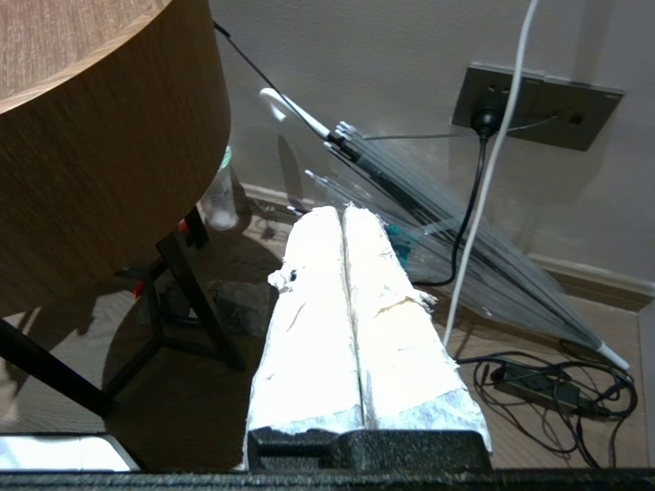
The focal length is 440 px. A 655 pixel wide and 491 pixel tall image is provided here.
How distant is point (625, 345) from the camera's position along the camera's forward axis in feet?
2.61

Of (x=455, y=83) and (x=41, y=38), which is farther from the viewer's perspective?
(x=455, y=83)

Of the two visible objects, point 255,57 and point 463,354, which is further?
point 463,354

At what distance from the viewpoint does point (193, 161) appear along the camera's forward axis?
349 millimetres

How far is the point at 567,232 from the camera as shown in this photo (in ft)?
2.40

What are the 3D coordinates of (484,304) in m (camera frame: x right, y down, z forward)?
(0.252, 0.096, 0.723)

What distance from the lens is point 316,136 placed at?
72.3 cm

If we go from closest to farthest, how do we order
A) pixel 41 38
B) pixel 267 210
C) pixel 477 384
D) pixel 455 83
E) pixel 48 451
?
pixel 41 38 < pixel 48 451 < pixel 455 83 < pixel 477 384 < pixel 267 210

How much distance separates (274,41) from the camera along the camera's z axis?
0.60 metres

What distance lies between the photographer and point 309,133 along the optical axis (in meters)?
0.72

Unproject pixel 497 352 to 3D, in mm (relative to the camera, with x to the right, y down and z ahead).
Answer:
(290, 184, 767)

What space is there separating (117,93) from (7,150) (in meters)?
0.07

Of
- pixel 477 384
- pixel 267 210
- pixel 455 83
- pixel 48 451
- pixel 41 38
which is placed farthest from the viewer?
pixel 267 210

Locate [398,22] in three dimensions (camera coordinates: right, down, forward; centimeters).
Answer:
(8.4, -26.8, 53.6)

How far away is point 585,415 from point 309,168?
2.016ft

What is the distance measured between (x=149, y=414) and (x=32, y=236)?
1.716 ft

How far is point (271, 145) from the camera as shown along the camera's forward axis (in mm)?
781

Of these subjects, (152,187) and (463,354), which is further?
(463,354)

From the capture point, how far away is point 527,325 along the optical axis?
28.83 inches

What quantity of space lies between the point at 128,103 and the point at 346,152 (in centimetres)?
41.0

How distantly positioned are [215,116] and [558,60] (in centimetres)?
40.1

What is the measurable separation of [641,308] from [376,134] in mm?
573

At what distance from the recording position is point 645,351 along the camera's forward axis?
2.553ft
